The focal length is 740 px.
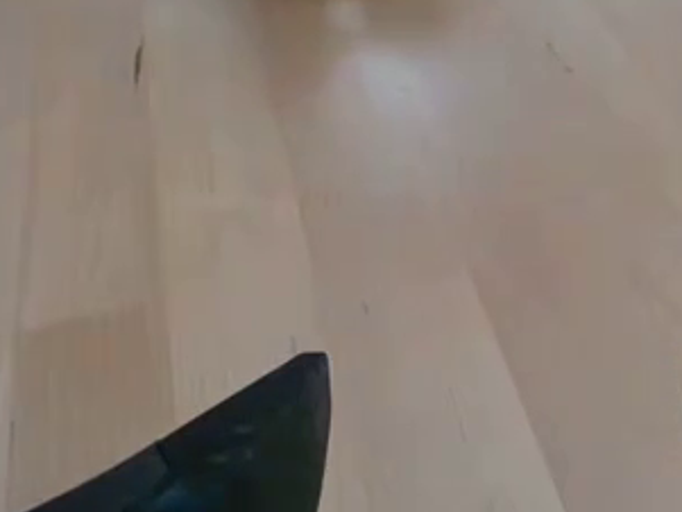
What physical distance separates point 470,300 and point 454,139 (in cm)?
7.0

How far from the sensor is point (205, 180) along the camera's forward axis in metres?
0.27

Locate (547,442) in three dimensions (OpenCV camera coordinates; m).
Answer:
(0.055, 0.050, 0.190)

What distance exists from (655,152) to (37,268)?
214mm

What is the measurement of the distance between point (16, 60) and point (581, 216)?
0.25m

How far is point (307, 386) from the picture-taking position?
9.5 cm

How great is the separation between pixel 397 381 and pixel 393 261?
0.04 metres

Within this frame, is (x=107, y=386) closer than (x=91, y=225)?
Yes

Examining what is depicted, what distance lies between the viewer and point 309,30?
31.7cm

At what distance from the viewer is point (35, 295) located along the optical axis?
249 millimetres

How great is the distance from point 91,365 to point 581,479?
5.72 inches

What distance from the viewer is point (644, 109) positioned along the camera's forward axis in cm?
26.0

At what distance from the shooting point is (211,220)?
0.26 m

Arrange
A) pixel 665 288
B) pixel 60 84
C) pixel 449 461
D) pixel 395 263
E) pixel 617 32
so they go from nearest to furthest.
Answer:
pixel 449 461, pixel 665 288, pixel 395 263, pixel 617 32, pixel 60 84

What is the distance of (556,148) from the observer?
0.26 metres

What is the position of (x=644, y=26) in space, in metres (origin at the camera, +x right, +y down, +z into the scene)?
(0.125, -0.095, 0.289)

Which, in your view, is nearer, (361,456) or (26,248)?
(361,456)

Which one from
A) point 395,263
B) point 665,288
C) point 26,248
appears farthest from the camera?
point 26,248

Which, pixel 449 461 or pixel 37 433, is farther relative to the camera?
pixel 37 433

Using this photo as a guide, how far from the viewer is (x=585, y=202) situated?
0.24 meters

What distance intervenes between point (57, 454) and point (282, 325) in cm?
7.1

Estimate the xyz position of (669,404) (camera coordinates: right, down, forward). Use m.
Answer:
(0.090, 0.041, 0.191)

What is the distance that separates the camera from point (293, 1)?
0.33 m
